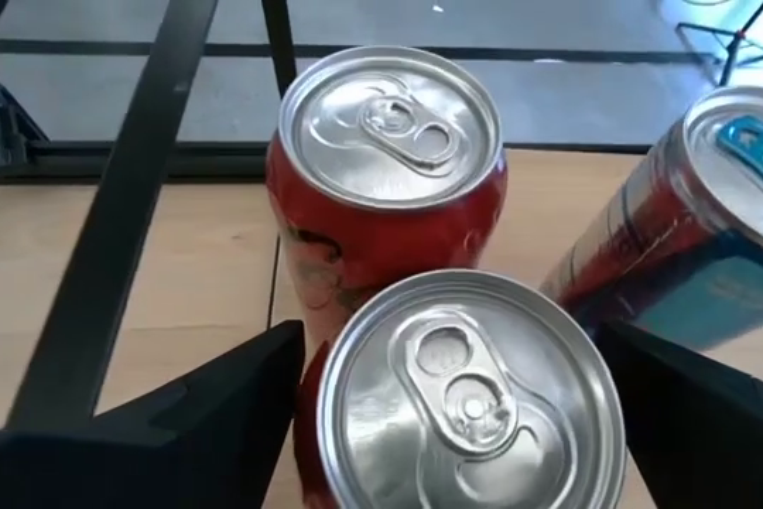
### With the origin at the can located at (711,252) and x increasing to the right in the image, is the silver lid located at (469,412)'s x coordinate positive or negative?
negative

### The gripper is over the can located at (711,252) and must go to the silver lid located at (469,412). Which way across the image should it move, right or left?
left

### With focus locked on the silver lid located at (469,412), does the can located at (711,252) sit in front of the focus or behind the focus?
behind the focus

